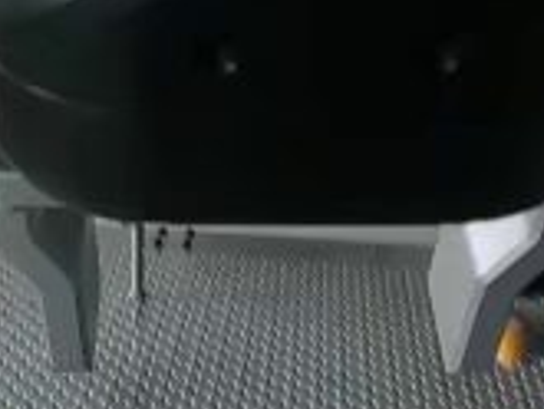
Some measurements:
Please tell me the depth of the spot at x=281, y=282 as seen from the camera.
~0.951 meters.

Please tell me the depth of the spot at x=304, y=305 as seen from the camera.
~0.912 meters.

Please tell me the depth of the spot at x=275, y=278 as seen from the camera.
~0.960 meters.

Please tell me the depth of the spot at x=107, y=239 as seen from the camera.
~1.013 meters.

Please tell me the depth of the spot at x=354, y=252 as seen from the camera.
~1.020 meters.

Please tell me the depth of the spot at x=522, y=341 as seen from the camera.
~0.618 meters.

